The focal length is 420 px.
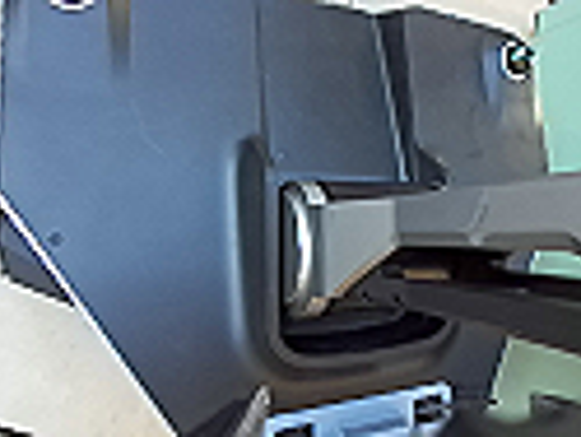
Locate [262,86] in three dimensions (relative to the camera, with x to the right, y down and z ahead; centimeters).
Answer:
(-3.1, -14.9, 47.8)

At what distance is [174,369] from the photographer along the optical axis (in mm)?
391

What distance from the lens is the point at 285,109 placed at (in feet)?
1.642

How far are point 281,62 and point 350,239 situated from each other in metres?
0.292

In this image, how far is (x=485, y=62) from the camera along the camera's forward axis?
22.45 inches

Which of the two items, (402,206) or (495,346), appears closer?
(402,206)

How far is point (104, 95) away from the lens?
416 millimetres

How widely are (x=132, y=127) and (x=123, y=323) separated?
0.600 feet

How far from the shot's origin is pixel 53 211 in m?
0.389

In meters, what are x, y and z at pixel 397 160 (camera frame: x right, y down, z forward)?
(0.140, -0.076, 0.540)

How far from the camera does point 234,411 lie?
139 millimetres

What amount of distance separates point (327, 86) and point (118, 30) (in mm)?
236

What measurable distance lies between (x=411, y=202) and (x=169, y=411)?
267 mm

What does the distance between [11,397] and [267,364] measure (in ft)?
1.472

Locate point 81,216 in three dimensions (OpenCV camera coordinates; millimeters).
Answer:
(-186, -2, 395)

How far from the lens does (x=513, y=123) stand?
56.6 centimetres

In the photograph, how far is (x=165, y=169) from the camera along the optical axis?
1.374 feet

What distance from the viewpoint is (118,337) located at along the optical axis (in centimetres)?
38.5

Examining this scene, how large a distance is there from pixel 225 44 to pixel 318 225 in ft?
0.765

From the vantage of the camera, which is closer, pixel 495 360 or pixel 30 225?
pixel 30 225

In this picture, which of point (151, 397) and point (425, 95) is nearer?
point (151, 397)
